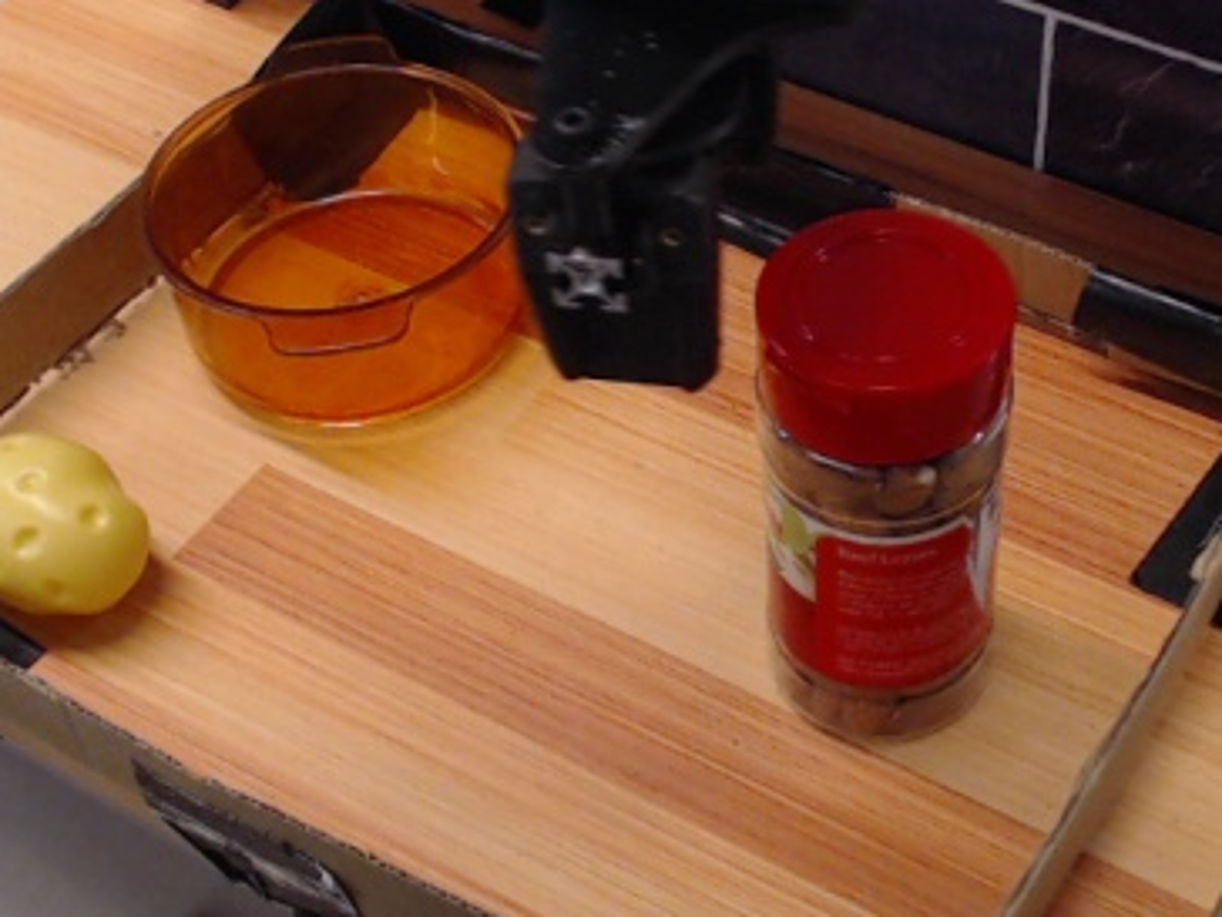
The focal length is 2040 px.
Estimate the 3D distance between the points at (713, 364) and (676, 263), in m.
0.028
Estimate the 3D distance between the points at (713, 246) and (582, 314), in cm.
2.8
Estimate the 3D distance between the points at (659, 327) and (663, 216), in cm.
3.3
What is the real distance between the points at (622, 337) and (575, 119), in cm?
5.4
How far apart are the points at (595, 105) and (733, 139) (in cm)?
9.1
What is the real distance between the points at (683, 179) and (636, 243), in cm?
1.2
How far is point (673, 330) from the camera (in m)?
0.318
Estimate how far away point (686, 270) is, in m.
0.295
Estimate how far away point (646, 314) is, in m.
0.316
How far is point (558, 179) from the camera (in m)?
0.286
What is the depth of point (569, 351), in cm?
31.8
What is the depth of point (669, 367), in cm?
32.4
